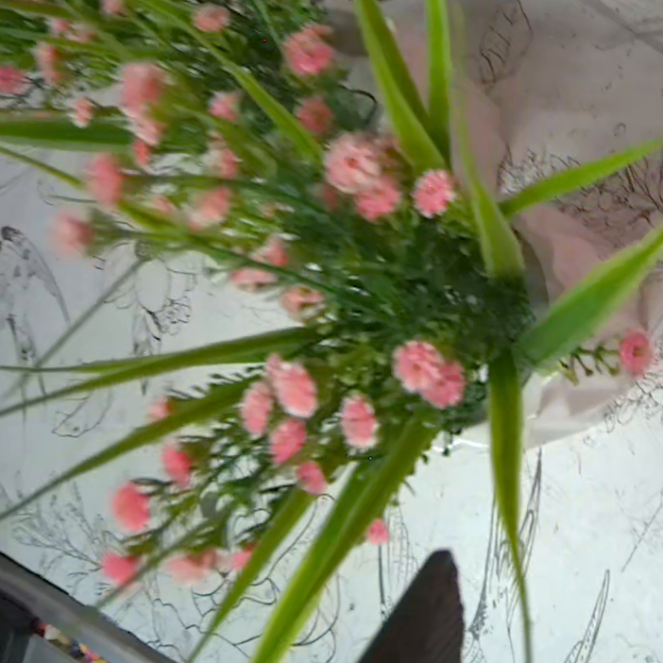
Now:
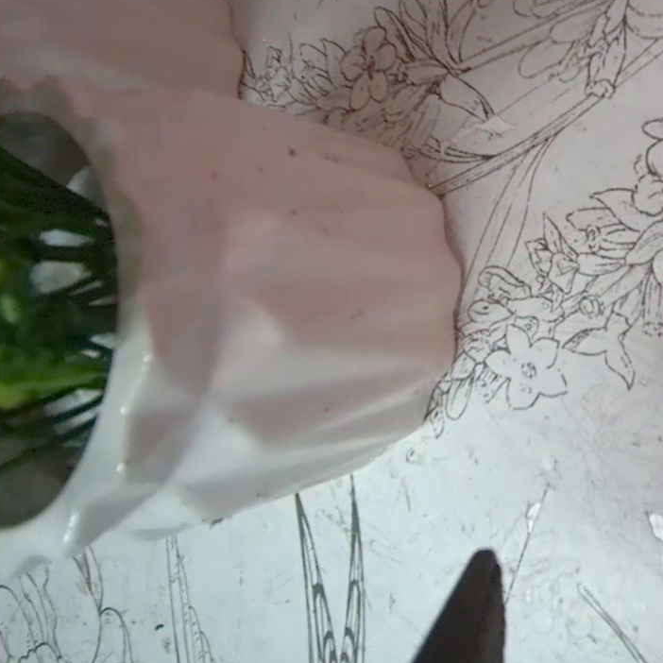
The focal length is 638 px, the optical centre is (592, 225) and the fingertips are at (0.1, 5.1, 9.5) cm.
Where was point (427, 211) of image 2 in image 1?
[632, 291]
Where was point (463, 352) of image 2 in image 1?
[636, 384]
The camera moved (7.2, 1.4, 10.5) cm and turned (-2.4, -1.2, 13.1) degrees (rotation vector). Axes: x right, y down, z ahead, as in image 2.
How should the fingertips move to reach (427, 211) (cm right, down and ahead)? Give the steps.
Match in image 1: (632, 291)
Lens distortion: small
With the camera's turn undone = (632, 291) rotated by (2.4, 1.2, -13.1) degrees = (656, 252)
Shift in x = 656 - 427 = 229 px
Pixels from centre = 656 - 592 = 64 px
Depth = (focal length * move right - pixels from centre * move ahead) / shift = (638 * 7.2 - 64 * 10.5) / 229 = (4593.6 - 672) / 229 = 3921.6 / 229 = 17.1 cm
Right of the camera = (x - centre x) * depth / focal length = (427 - 592) * 17.1 / 638 = -4.4 cm
Down from the camera = (y - centre y) * depth / focal length = (211 - 225) * 17.1 / 638 = -0.4 cm
From the fingertips = (right, down, depth) - fingertips = (-4.4, -0.4, 17.1) - (0.1, 5.1, 9.5) = (-4.5, -5.5, 7.6) cm
Would the fingertips close on that exact spot? no
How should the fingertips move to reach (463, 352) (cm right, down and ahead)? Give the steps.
Match in image 1: (636, 384)
Lens distortion: small
With the camera's turn undone = (636, 384) rotated by (2.4, 1.2, -13.1) degrees = (681, 341)
Shift in x = 681 - 463 = 218 px
Pixels from centre = 681 - 592 = 89 px
Depth = (focal length * move right - pixels from centre * move ahead) / shift = (638 * 7.2 - 89 * 10.5) / 218 = (4593.6 - 934.5) / 218 = 3659.1 / 218 = 16.8 cm
Right of the camera: about -3.4 cm
Down from the camera: about 3.1 cm
From the fingertips = (right, down, depth) - fingertips = (-3.4, 3.1, 16.8) - (0.1, 5.1, 9.5) = (-3.5, -2.0, 7.3) cm
Would the fingertips close on that exact spot? no
